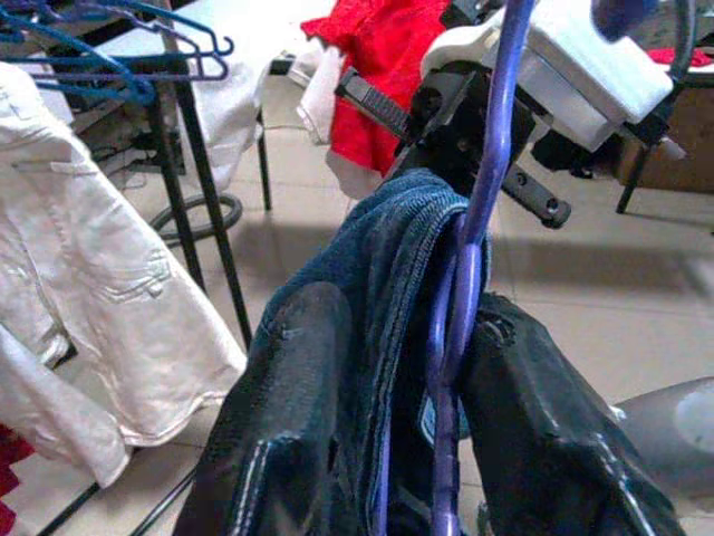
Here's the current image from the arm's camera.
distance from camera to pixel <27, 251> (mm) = 516
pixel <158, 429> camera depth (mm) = 643
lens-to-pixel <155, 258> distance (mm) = 548
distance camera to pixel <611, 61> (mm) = 125
